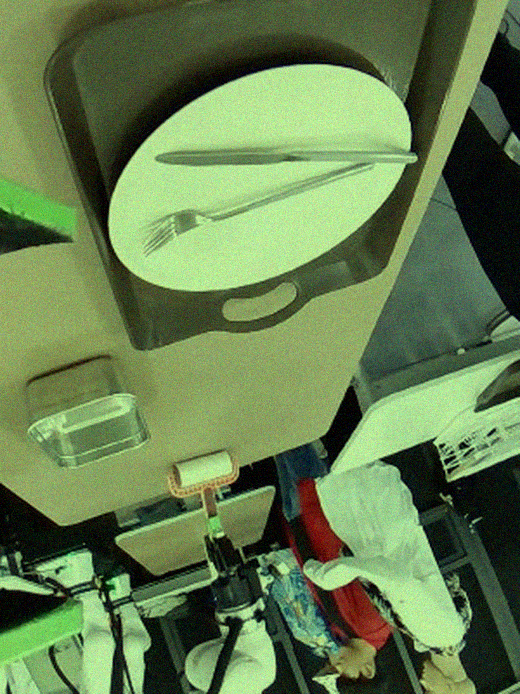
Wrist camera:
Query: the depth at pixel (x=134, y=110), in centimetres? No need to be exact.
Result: 40 cm
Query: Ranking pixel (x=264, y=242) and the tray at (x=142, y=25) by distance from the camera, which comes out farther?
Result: Pixel (x=264, y=242)
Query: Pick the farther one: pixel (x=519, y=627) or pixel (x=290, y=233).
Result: Pixel (x=519, y=627)
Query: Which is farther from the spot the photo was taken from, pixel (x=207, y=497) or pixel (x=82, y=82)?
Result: Pixel (x=207, y=497)
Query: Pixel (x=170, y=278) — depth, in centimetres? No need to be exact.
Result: 56 cm
